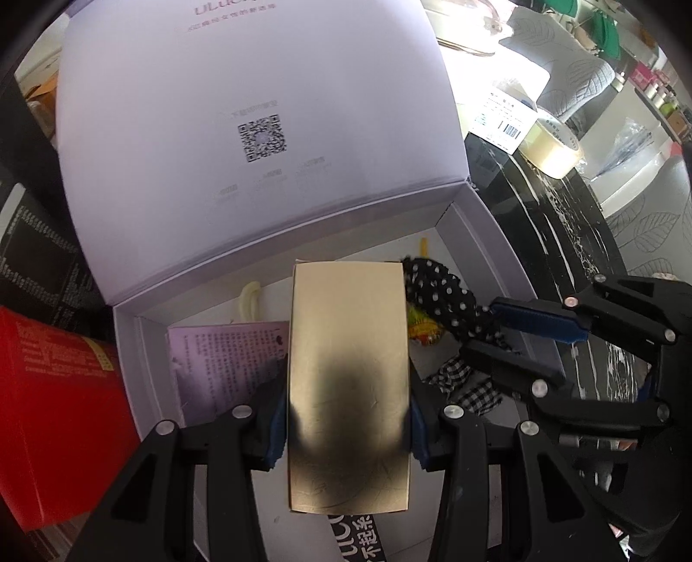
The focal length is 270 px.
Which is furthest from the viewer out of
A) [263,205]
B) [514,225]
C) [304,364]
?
[514,225]

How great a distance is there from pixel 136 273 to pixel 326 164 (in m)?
0.108

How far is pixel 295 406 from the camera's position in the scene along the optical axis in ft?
0.280

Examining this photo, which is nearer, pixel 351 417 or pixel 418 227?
pixel 351 417

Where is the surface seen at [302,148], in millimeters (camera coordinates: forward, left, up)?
(106, 19, 65)

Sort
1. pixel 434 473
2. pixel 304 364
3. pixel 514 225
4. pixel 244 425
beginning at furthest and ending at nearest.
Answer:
pixel 514 225
pixel 434 473
pixel 304 364
pixel 244 425

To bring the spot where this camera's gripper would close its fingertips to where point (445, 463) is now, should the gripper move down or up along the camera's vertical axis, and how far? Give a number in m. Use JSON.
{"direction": "down", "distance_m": 0.017}

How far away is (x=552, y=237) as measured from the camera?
0.674 feet

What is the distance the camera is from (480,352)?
114mm

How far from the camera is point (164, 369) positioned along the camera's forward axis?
13.2 cm

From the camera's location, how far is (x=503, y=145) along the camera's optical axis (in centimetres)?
23.0

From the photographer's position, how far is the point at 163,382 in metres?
0.126

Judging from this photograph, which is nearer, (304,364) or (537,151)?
(304,364)

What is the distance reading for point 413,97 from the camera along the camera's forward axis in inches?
4.28

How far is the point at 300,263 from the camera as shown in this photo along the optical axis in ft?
0.355

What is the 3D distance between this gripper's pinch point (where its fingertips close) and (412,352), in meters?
0.054

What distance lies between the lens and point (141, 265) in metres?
0.102

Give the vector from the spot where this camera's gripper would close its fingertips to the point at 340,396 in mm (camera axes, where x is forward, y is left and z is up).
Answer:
(-44, 1, -1)

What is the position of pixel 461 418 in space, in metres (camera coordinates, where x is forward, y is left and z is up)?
(0.073, -0.038, -0.040)

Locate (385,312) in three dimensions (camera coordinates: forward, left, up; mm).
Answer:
(98, -15, -7)

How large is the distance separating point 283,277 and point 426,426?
12.5 cm

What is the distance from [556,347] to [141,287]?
224mm

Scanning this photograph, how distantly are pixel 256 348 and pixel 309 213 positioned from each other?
68mm

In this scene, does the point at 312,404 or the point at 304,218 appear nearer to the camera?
the point at 312,404

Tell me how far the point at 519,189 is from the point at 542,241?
62 mm

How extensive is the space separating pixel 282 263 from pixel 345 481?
0.117m

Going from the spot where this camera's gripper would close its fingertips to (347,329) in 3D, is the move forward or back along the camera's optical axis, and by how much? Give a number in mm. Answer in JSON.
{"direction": "back", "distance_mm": 35}
